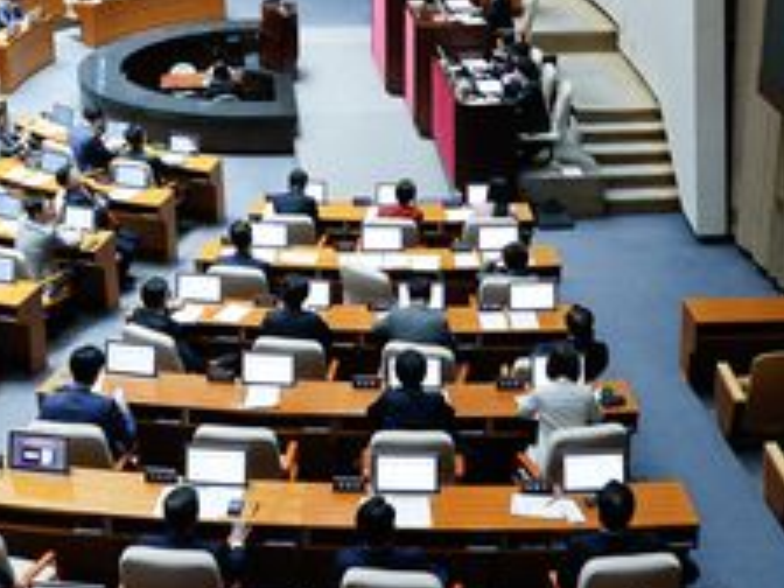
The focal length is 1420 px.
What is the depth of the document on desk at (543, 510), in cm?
705.3
